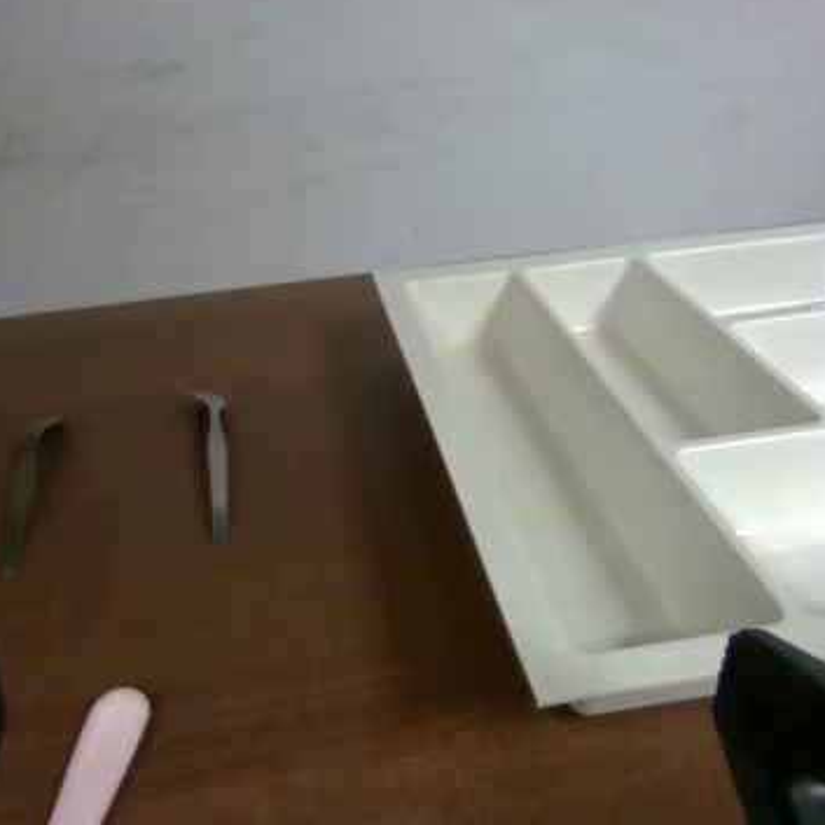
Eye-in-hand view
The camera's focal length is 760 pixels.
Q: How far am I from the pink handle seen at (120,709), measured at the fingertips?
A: around 21.8 cm
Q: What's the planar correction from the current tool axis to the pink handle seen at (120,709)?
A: 9.0 cm left, then 15.0 cm down
